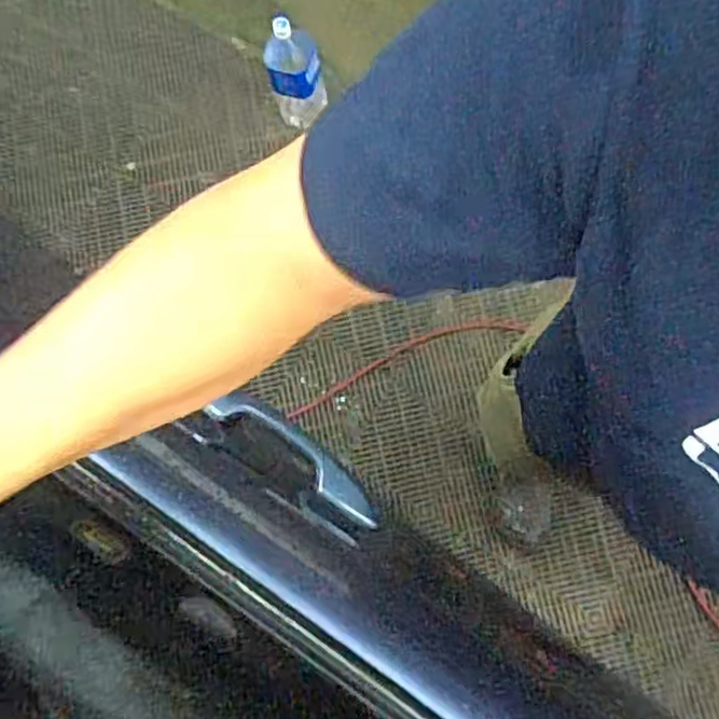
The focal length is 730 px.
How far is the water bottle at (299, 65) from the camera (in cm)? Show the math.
Edges: (279, 14), (307, 127)
Physical size ≈ 24.7 cm
Apparent size = √((307 - 279)² + (127 - 14)²) = 116 px
Depth = focal length · physical size / apparent size = 730 · 24.7 / 116 = 155.4 cm
